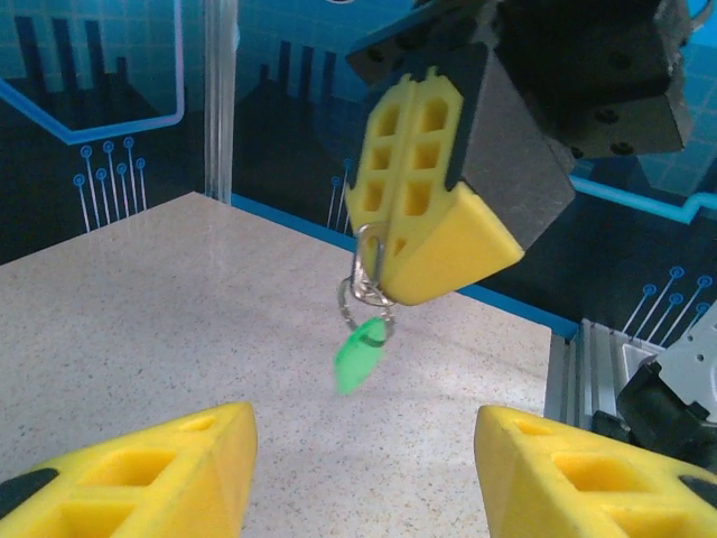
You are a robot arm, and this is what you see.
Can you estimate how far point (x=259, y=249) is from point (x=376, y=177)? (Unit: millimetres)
roughly 610 millimetres

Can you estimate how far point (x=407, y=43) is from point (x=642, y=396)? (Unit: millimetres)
roughly 389 millimetres

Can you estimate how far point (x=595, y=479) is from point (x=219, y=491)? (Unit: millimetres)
roughly 62 millimetres

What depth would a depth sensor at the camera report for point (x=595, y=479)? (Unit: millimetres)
roughly 71 millimetres

